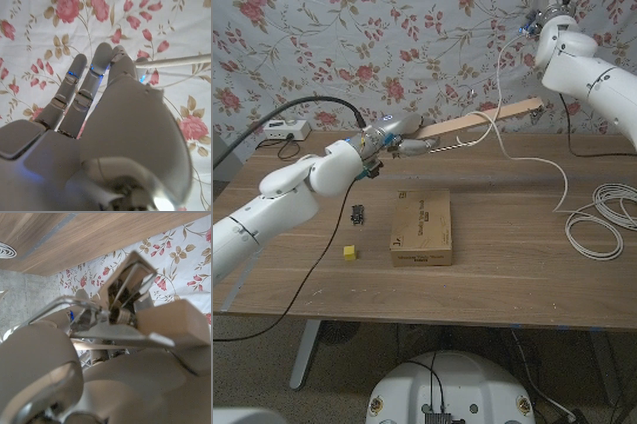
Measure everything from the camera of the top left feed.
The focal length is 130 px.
Can you tell how far point 54,45 is from the camera? A rough figure will do.

About 27 cm from the camera.

Point 16,110 — depth? A rough figure will do.

That's 30 cm.

Guess how far point 27,8 is from the lens. A rough figure will do.

Its depth is about 26 cm.

Distance of point 54,45 relative to point 148,11? A rough figure will do.

The distance is about 19 cm.

Please tell me the depth of point 40,55 as seen from the camera. A rough figure will do.

The camera is 28 cm from point 40,55.

From the camera, how far is point 6,99? A rough figure will do.

That's 30 cm.

Range to point 47,24? A rough figure will do.

Around 27 cm.

Report the depth value at point 148,11. A rough figure will do.

26 cm, roughly.

